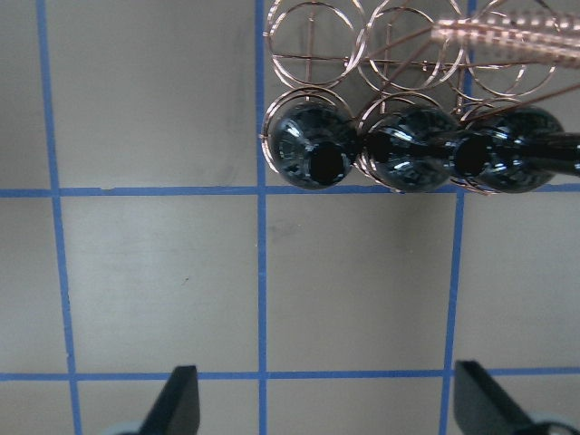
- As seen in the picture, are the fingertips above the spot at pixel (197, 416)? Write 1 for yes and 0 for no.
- 1
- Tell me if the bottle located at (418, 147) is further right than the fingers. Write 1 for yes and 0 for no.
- 1
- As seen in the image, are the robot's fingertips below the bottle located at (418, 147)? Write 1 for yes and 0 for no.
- 1
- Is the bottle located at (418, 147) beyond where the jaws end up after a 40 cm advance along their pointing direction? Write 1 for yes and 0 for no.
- 0
